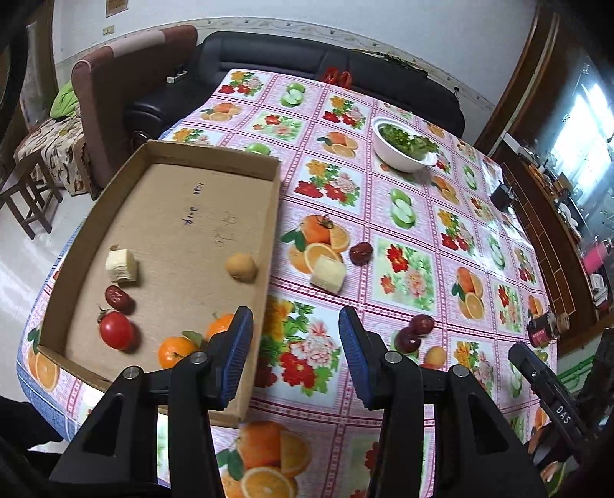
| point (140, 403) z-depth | 5.2 centimetres |
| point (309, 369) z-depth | 19.8 centimetres |
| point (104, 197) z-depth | 20.9 centimetres |
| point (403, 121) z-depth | 48.0 centimetres |
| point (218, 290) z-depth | 21.9 centimetres |
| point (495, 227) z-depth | 39.5 centimetres |
